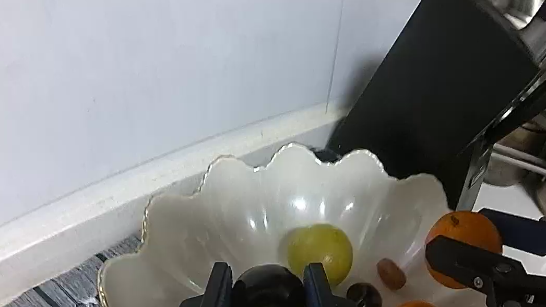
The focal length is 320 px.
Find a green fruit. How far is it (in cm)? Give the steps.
Pixel: (324, 244)
Opposite edges: (288, 243), (352, 261)
Size in pixels = √((352 − 288)² + (261 − 243)²) = 66 px
Actual size ≈ 4.8 cm
Depth = focal length × actual size / size in pixels = 320 × 4.8 / 66 = 23.3 cm
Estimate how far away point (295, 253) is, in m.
0.220
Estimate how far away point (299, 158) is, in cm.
26.5
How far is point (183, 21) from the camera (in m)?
0.204
